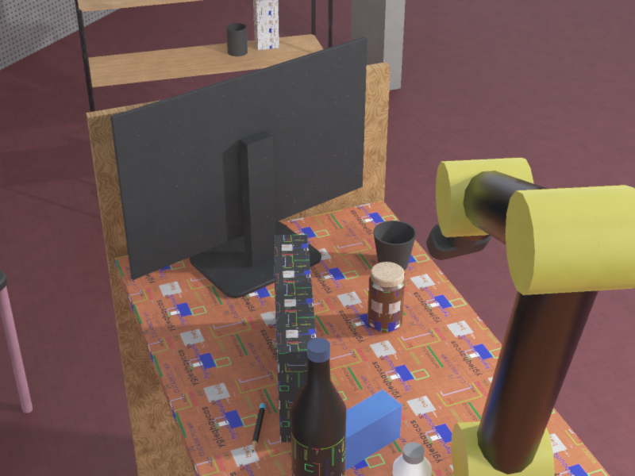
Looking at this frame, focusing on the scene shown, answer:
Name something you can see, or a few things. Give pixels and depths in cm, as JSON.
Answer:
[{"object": "bottle", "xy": [318, 419], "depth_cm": 136.0}, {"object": "box", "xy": [292, 320], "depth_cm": 155.0}]

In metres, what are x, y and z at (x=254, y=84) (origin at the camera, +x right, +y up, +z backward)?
(-0.110, 0.268, -1.786)

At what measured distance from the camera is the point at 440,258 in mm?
1620

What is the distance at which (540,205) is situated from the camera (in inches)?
40.38

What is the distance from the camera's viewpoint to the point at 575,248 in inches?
39.91

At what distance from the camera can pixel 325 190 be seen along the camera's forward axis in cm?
202.1

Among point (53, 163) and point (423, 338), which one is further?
point (53, 163)

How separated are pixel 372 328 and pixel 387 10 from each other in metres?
2.677

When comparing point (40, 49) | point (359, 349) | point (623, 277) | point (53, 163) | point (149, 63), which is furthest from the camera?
point (40, 49)

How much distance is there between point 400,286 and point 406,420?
246 millimetres

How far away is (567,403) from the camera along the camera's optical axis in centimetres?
286.8

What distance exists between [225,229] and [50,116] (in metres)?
2.595

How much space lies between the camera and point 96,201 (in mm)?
3726

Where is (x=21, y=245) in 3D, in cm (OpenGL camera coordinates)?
(-101.5, -2.6, -349.8)

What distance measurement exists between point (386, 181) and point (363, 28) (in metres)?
0.973

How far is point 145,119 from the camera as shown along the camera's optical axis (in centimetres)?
167.9

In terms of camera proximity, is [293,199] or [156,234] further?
[293,199]

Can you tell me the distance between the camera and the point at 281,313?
156.4 centimetres
